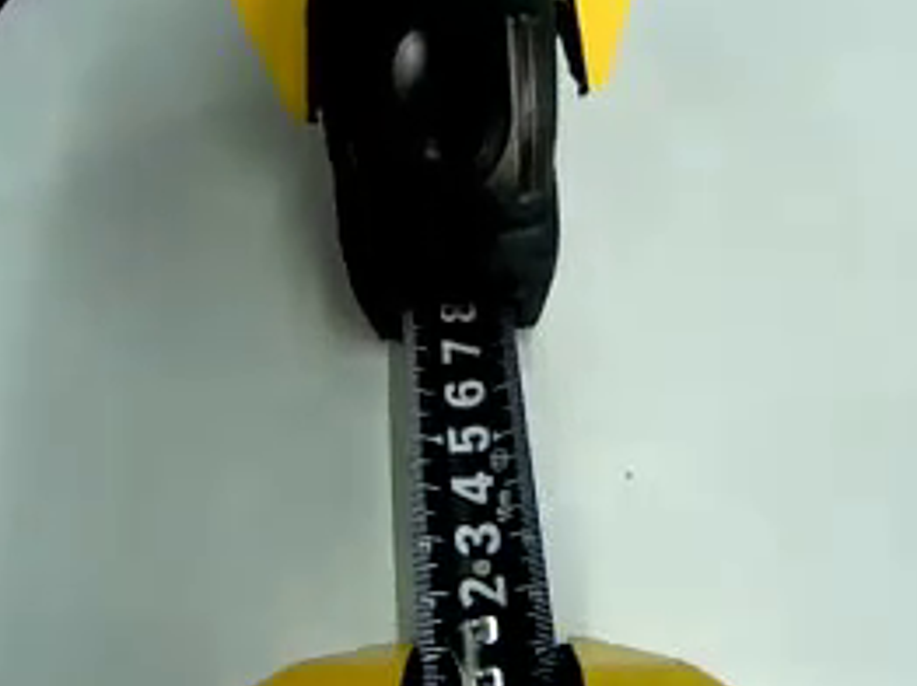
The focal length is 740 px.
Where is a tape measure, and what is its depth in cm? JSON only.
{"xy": [484, 631], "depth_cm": 11.4}
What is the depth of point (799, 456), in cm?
14.6
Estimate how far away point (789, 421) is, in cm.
15.1
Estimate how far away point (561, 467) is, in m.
0.148
